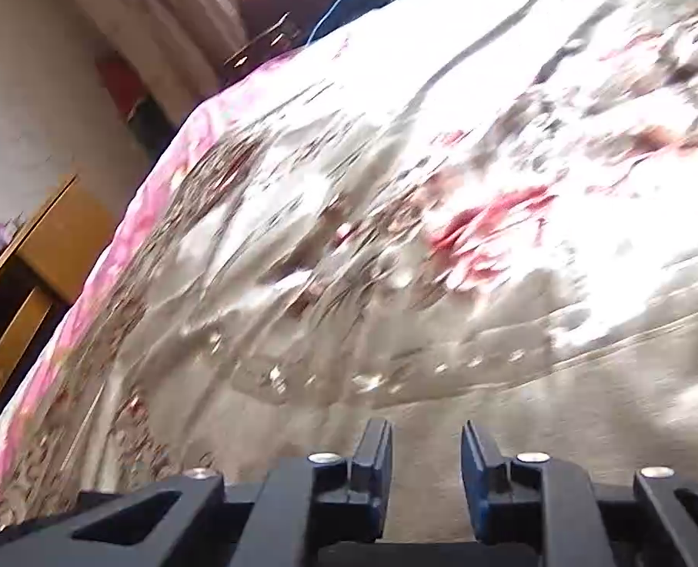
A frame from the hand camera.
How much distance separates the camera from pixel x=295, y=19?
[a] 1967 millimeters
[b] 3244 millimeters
a
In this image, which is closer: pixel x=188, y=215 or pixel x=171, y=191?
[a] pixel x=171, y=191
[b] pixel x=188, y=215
b
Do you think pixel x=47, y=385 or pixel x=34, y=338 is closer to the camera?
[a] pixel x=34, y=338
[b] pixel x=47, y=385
b
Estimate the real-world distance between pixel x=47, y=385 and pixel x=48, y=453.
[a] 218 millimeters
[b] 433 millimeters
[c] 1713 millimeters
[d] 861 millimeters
a
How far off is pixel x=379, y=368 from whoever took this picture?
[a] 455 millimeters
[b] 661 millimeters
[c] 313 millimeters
c
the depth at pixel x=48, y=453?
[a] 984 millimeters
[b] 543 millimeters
b
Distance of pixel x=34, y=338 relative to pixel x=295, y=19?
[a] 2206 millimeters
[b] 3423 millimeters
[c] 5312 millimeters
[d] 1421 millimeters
d
